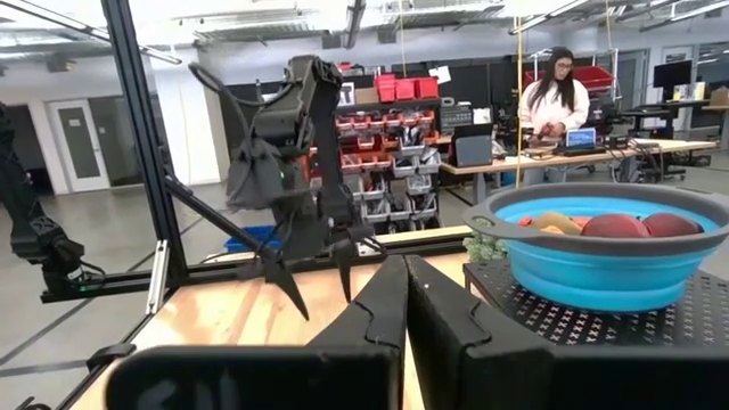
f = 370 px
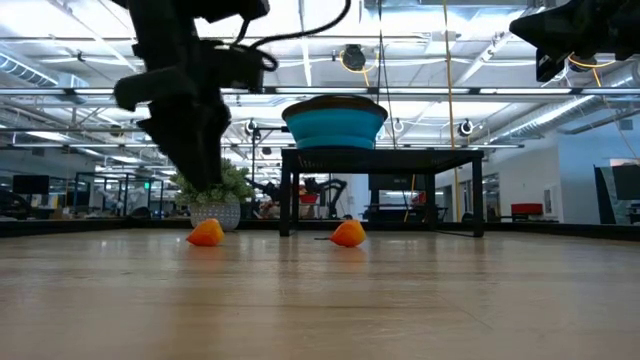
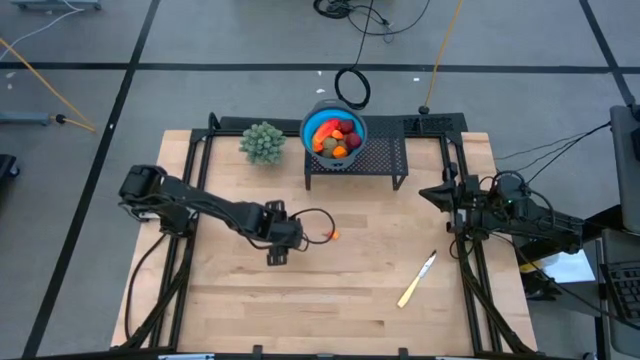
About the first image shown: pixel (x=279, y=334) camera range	1.9 feet.
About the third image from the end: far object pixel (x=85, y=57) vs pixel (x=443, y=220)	Pixel (x=85, y=57).
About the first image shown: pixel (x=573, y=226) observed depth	1.1 feet.
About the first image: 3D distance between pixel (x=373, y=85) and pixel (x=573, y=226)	7.7 feet.
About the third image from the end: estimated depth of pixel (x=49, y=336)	7.4 feet.
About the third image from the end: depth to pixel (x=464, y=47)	16.7 feet.
